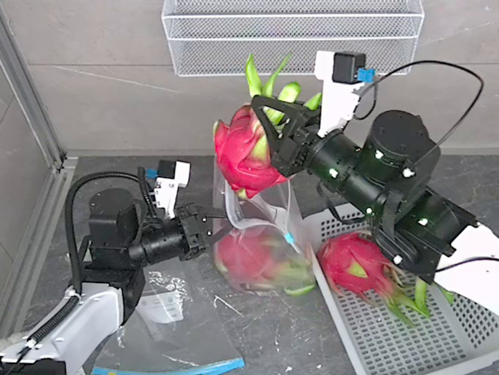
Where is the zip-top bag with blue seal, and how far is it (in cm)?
(173, 335), 94.3 cm
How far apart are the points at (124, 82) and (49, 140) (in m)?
0.246
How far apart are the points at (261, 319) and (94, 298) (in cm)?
41.4
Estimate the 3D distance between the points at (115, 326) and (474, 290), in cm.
41.3
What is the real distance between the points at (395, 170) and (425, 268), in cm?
11.1
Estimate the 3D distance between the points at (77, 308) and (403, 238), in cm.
35.9
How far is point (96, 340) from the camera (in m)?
0.584
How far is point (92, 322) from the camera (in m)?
0.576
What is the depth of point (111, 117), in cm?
119.1
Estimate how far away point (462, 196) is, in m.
1.158
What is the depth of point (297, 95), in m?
0.618
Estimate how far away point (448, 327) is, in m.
0.947
